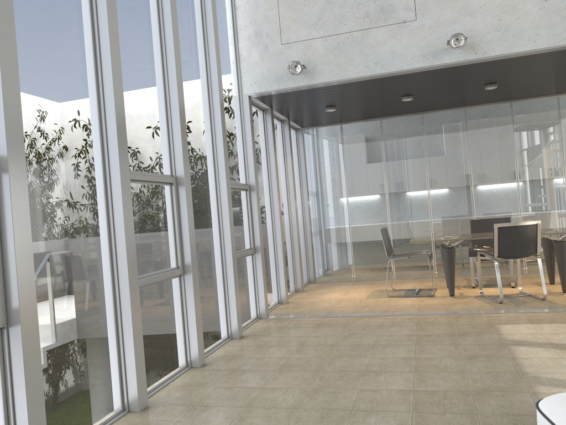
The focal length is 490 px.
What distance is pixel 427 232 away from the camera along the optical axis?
7.97 metres

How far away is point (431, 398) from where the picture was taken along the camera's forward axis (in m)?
3.07

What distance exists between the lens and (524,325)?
182 inches

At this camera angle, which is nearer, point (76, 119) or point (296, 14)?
point (76, 119)

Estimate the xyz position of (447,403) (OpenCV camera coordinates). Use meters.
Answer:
(0.99, 1.16, 2.97)

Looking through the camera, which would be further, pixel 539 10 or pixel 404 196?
pixel 404 196

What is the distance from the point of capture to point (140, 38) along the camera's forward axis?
3845 millimetres

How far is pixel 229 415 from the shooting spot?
10.0ft

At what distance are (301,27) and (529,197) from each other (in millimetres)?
4472

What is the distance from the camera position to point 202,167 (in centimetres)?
475

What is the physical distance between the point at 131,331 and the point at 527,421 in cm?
242

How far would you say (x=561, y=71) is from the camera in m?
6.03

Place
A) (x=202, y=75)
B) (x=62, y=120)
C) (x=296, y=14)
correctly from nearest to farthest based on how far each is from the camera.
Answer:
(x=62, y=120), (x=202, y=75), (x=296, y=14)

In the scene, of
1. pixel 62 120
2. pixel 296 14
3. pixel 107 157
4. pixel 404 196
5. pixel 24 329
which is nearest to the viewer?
pixel 24 329

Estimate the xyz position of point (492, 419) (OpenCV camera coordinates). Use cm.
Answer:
(115, 114, 270)

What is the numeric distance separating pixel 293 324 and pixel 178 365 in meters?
1.73

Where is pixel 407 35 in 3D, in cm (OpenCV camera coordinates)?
(137, -194, 537)

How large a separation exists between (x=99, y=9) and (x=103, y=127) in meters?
0.78

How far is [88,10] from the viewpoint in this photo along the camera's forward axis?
324 cm

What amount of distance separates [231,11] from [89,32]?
3.00 metres

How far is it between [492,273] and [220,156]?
504cm

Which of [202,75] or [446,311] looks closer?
[202,75]

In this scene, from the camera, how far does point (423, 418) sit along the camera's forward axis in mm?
2785
